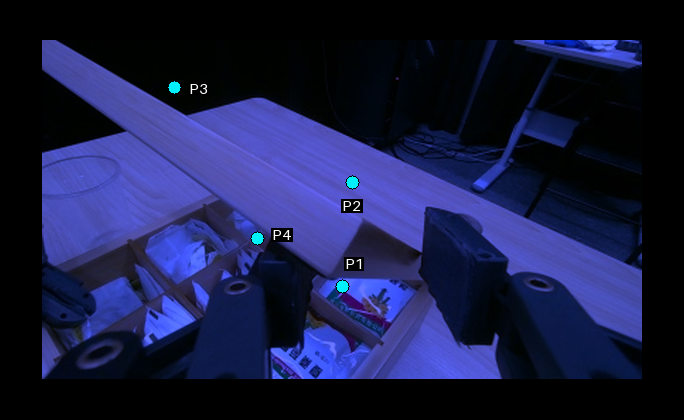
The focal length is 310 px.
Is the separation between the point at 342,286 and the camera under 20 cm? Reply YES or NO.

NO

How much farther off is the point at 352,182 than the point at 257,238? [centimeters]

approx. 21.5 cm

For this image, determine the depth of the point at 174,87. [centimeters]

approx. 105.5 cm

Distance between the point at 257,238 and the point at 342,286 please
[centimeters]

approx. 8.6 cm

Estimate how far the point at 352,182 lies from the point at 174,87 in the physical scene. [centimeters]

approx. 90.7 cm

